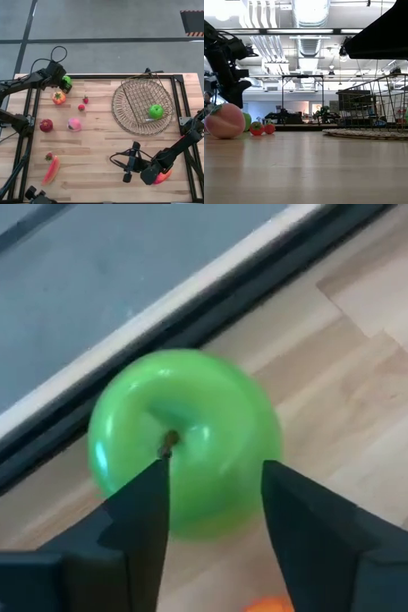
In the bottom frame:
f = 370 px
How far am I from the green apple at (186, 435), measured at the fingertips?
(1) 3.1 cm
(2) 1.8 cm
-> 1
